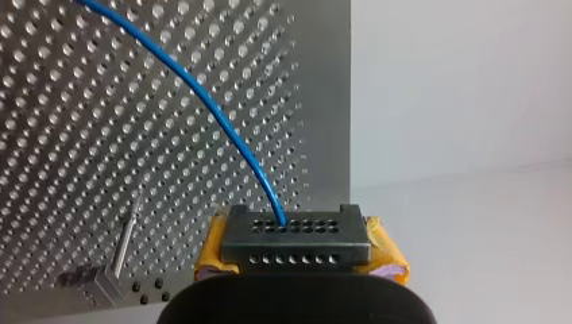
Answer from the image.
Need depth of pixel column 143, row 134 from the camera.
Approximately 0.393 m.
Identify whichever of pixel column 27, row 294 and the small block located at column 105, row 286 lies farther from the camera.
Pixel column 27, row 294, it's more distant.
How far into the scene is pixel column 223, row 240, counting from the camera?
0.114 m or so.
